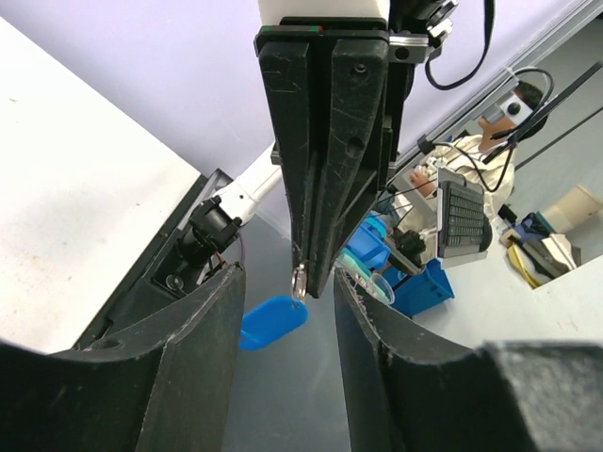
Please identify which of the surface at (502, 285) and the surface at (473, 188) is nearest the camera.

The surface at (473, 188)

depth from camera for the surface at (159, 77)
(in cm) Roughly is fine. Say it as you would aloud.

Eighty centimetres

Say the depth of the surface at (75, 135). (in cm) Roughly is fine. Say it as you would aloud.

Sixty-six centimetres

